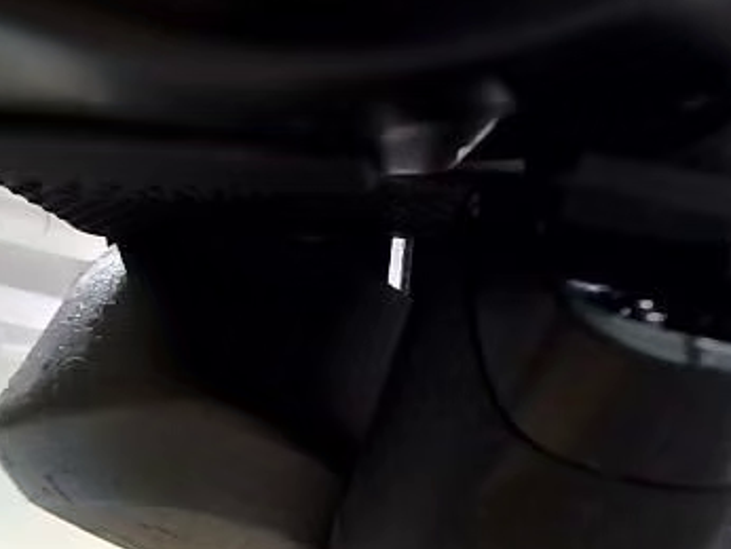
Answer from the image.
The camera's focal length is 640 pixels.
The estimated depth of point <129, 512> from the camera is 9.5 cm.
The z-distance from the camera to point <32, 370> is 9.7 cm.
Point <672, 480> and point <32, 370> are 9.0 cm apart.
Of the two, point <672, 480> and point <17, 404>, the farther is point <17, 404>.
